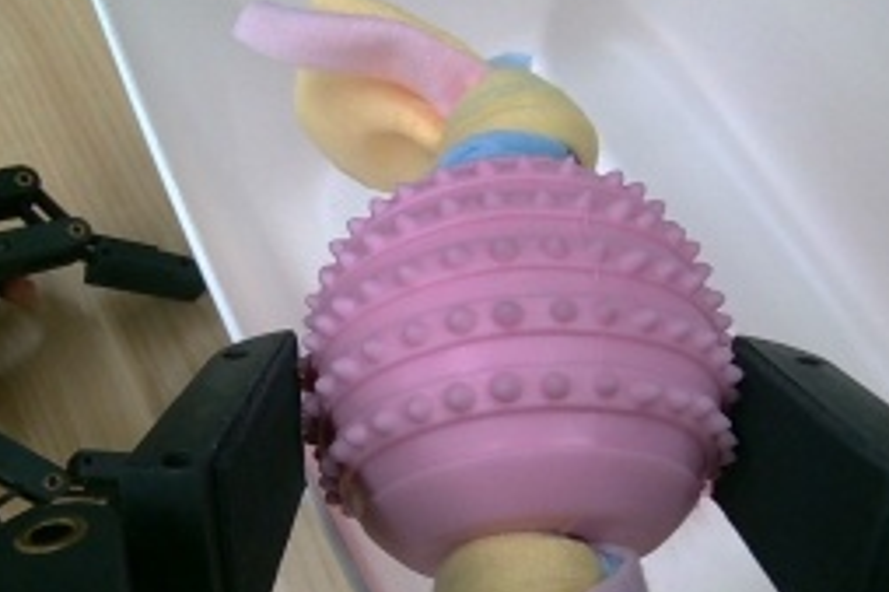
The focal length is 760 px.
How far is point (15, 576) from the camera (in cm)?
6.0
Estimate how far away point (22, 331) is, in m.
0.293
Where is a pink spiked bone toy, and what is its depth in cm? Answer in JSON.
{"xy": [519, 380], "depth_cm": 7.7}
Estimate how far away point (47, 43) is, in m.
0.329
